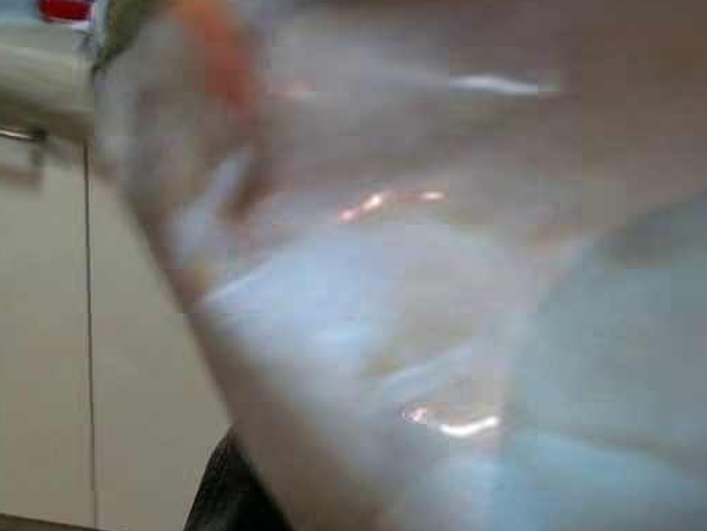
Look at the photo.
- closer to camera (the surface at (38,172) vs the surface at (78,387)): The surface at (38,172).
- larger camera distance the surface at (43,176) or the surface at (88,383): The surface at (88,383).
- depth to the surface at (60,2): 86.8 cm.
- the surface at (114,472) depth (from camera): 79.7 cm.
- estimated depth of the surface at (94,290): 68.8 cm.
